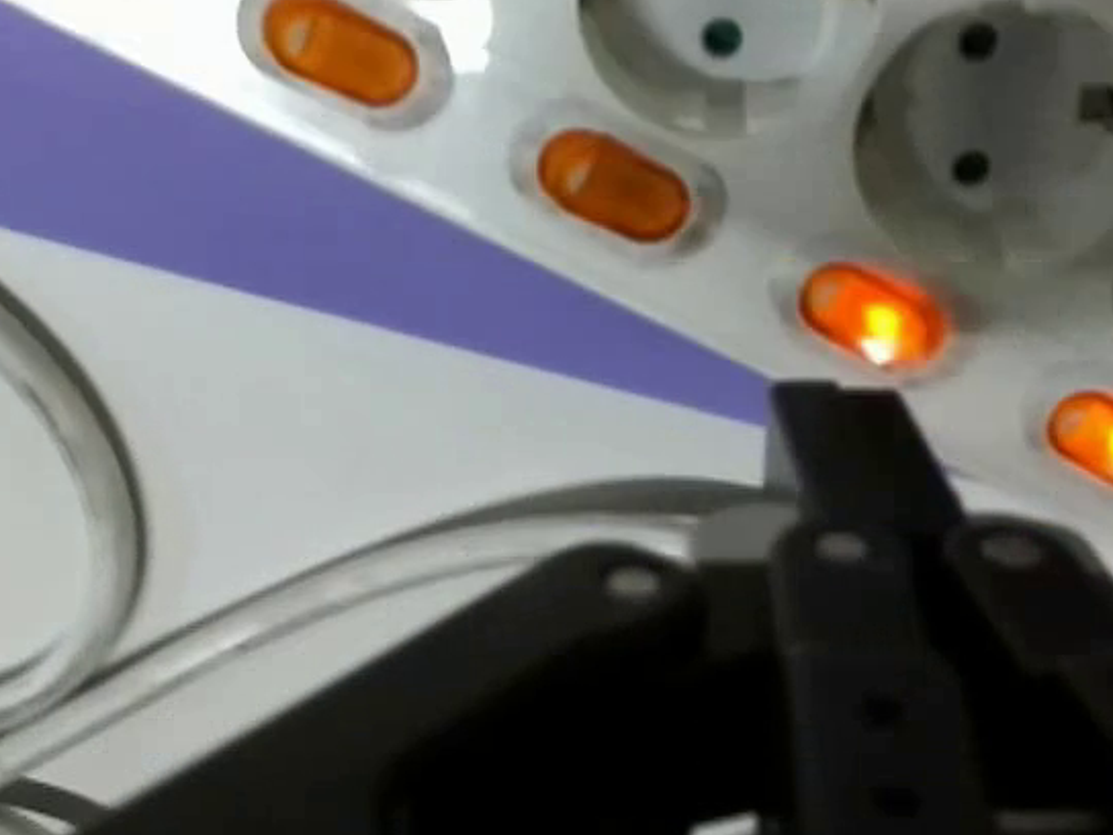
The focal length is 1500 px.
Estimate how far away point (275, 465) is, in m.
0.274
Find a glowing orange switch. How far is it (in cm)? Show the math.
Position in the image: (874, 314)
Endpoints: (801, 284), (948, 351)
Size in the image = sqrt((948 - 801)^2 + (351 - 284)^2) = 162 px
True size: about 2.3 cm
Depth = focal length * true size / size in the image = 1500 * 2.3 / 162 = 21.3 cm
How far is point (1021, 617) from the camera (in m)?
0.118
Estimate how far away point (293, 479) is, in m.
0.275
